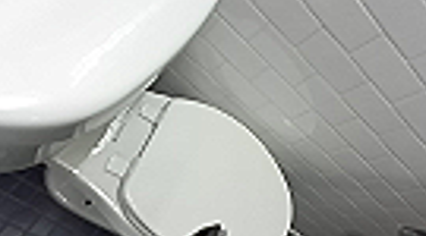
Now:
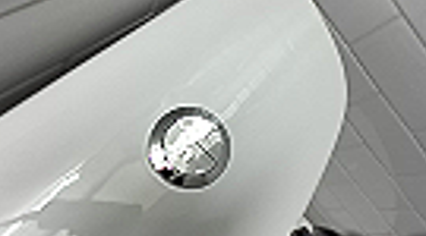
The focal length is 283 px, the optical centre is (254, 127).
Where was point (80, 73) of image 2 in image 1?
out of view
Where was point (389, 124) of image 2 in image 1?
out of view
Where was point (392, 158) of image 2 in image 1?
[298, 30]
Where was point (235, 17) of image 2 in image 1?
out of view
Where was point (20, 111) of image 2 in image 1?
out of view
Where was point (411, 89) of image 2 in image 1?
out of view
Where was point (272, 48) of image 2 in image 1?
out of view
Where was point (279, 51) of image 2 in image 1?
out of view
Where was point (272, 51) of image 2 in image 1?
out of view
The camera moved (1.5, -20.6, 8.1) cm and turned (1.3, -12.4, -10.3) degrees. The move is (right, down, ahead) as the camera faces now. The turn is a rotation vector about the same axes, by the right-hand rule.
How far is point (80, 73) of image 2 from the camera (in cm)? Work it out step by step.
In image 1: out of view, so can't triangulate
Depth ≈ 18.5 cm
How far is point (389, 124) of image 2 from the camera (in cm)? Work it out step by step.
In image 1: out of view, so can't triangulate
Depth ≈ 42.5 cm
